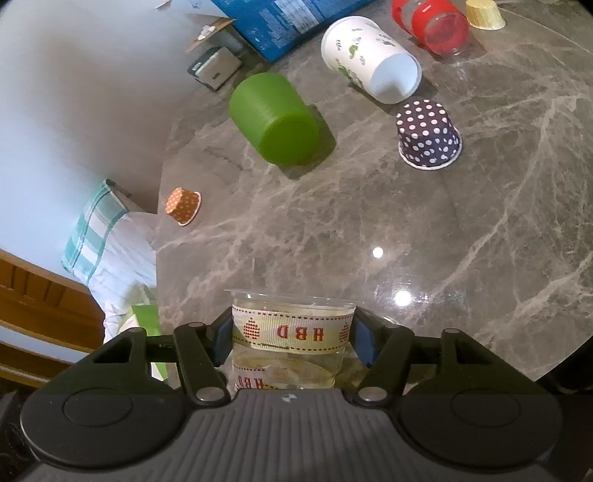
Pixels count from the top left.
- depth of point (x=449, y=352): 69 millimetres.
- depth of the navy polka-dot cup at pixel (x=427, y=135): 147 millimetres.
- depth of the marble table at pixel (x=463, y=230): 143 millimetres.
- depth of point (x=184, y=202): 315 millimetres.
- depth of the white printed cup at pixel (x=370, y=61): 172 millimetres.
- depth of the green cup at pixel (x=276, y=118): 204 millimetres.
